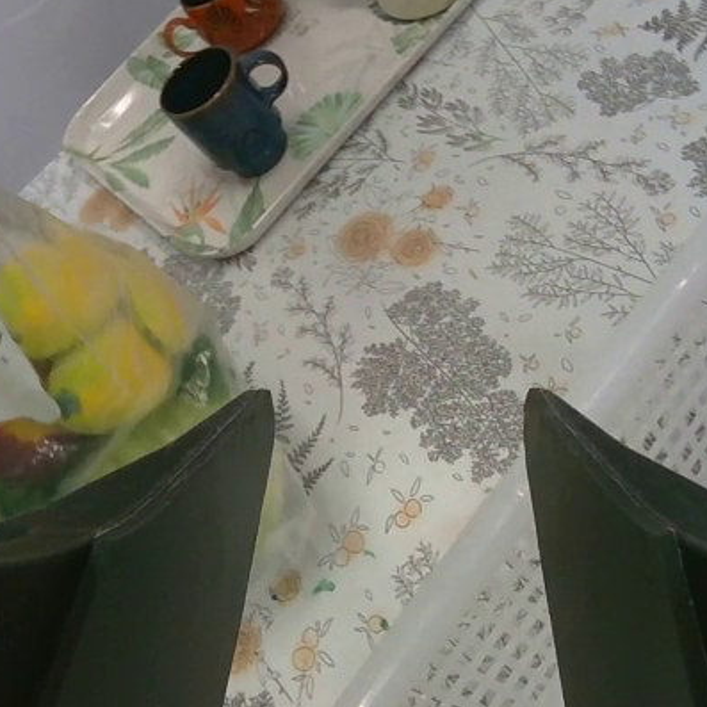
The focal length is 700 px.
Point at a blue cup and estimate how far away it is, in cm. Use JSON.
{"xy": [211, 95], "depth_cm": 50.8}
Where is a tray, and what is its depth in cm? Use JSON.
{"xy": [344, 54], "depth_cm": 56.0}
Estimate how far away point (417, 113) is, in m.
0.51
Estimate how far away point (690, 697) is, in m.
0.07
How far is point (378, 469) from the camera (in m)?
0.38
